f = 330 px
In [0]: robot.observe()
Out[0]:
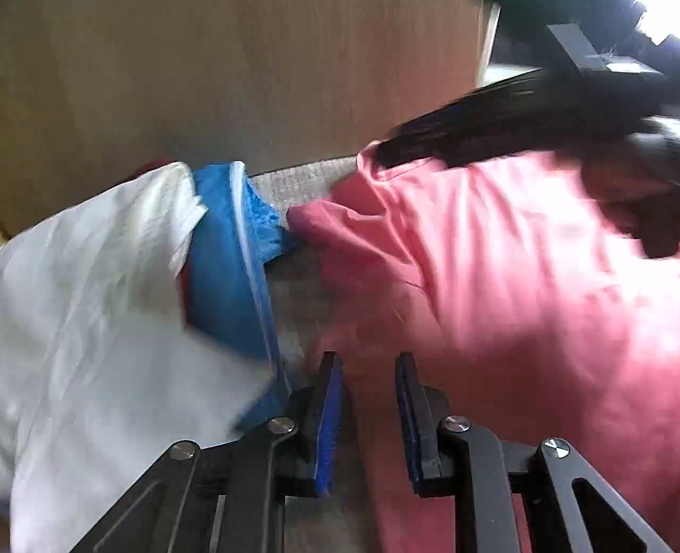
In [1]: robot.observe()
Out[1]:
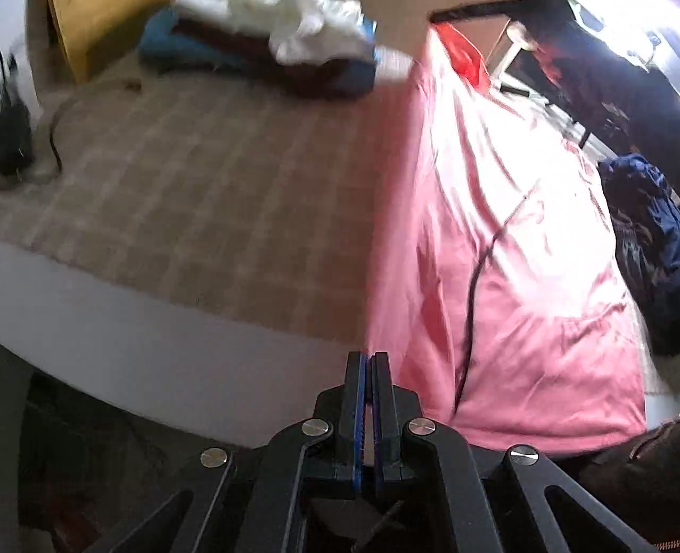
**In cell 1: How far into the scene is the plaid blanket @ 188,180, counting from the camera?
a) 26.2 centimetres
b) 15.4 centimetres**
a

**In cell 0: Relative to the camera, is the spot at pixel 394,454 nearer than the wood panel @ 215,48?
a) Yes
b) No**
a

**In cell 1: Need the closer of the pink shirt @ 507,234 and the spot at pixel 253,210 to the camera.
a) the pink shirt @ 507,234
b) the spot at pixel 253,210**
b

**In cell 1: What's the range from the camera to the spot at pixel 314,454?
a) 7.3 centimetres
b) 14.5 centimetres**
a

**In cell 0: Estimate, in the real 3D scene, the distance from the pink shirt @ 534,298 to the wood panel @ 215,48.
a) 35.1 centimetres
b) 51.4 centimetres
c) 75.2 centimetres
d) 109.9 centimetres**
a

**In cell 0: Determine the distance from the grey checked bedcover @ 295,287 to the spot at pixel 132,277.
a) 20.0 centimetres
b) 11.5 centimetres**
b

